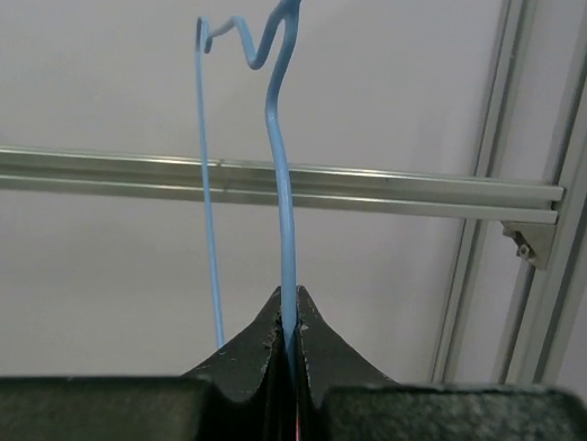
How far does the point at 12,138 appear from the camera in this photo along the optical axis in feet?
2.056

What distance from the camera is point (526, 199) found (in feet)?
1.129

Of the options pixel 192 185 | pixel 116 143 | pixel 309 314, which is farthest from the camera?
pixel 116 143

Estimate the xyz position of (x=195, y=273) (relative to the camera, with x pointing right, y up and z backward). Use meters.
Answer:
(-0.154, -0.084, -0.692)

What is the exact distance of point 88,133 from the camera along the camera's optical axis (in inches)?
24.71

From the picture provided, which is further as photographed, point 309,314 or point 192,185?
point 192,185

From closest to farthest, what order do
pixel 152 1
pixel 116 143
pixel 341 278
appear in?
pixel 152 1 < pixel 116 143 < pixel 341 278

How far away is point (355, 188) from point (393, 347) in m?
0.487

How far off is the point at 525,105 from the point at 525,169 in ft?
0.285

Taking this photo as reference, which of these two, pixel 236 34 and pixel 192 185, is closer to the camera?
pixel 192 185

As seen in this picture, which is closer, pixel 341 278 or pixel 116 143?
pixel 116 143

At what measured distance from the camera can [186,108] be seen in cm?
62.3

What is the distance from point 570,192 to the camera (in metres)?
0.339

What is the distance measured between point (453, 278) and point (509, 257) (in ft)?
0.432

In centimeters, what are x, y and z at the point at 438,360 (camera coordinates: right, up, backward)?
(24.7, -24.0, -74.0)

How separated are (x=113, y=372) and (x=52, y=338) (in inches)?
4.45

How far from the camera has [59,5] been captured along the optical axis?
0.581 meters

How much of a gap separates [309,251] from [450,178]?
368 mm

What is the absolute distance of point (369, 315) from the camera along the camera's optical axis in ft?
2.375

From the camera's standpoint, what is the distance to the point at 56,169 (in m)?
0.332

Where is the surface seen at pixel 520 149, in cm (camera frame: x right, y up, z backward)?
(30.2, 9.5, -58.2)

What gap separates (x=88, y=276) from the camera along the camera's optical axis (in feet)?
2.254

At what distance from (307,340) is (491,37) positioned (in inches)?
25.30
